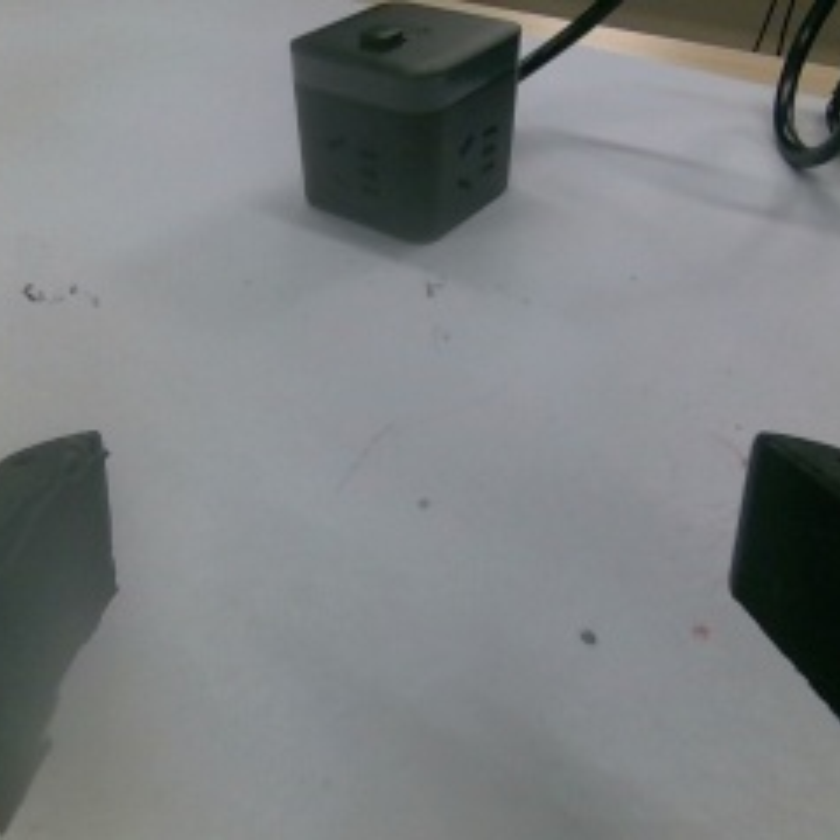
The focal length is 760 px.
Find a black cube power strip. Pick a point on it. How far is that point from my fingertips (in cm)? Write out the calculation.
Where the fingertips would meet: at (412, 463), depth: about 11.2 cm
Black cube power strip: at (407, 71), depth: about 22.4 cm
Forward = object depth - fingertip depth = 22.4 - 11.2 = 11.2 cm
Right of the fingertips: about 0.7 cm
Down from the fingertips: about -10.9 cm
Total distance = sqrt(forward^2 + right^2 + down^2) = sqrt(11.2^2 + 0.7^2 + (-10.9)^2) = 15.6 cm
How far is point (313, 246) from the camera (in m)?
0.261
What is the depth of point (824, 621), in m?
0.082
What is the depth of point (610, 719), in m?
0.138
